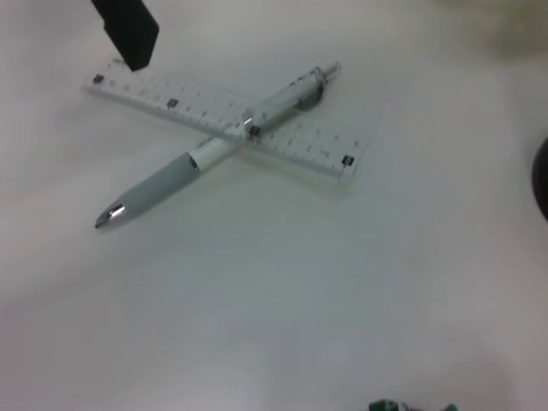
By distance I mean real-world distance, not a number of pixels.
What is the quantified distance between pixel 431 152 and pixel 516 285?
74mm

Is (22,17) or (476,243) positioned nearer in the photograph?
(476,243)

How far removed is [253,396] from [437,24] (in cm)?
22.0

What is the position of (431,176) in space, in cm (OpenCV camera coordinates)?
(7.4, -1.5, 25.5)

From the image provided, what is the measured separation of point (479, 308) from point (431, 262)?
0.03 m

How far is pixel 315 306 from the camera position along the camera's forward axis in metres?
0.23

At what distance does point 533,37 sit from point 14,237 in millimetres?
290

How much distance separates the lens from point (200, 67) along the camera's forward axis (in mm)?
291

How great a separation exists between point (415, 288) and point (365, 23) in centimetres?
15.5

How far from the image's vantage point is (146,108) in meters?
0.28

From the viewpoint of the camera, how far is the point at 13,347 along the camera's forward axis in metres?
0.23

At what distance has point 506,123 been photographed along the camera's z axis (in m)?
0.26

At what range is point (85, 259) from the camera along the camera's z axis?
0.25 m

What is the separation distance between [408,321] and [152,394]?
11.3cm

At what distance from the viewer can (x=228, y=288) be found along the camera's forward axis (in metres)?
0.24

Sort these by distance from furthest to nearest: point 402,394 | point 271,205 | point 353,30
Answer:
point 353,30, point 271,205, point 402,394

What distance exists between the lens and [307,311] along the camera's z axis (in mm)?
231

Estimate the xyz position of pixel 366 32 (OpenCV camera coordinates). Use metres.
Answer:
(0.049, -0.099, 0.294)

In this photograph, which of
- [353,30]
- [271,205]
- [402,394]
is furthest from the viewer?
[353,30]

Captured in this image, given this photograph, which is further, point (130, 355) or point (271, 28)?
point (271, 28)

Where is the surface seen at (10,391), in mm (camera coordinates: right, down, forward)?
(-115, 79, 224)

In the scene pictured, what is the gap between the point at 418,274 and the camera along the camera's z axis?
0.23 metres

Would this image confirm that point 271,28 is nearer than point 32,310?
No
